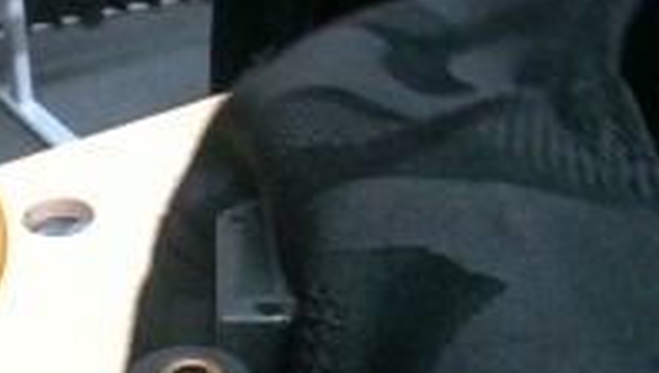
depth of pixel column 437, row 234 (cm) = 8
3D dist pixel column 88, row 151 to pixel column 437, row 234 (cm) = 53
pixel column 78, row 368–pixel column 334, row 208 distance (cm) = 33
depth separation pixel column 78, row 368 to pixel column 88, row 151 (cm) = 19
